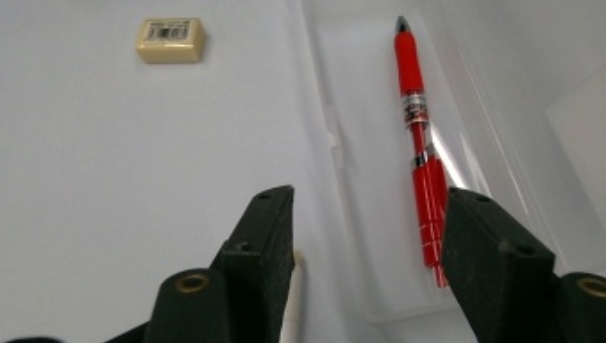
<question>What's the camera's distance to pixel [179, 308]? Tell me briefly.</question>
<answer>I'd say 0.061 m.</answer>
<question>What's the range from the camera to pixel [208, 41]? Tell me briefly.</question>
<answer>Around 0.228 m.</answer>
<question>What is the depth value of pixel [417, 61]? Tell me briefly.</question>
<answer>About 0.192 m from the camera.</answer>
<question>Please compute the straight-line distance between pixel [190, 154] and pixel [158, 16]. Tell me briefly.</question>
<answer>0.101 m or so.</answer>
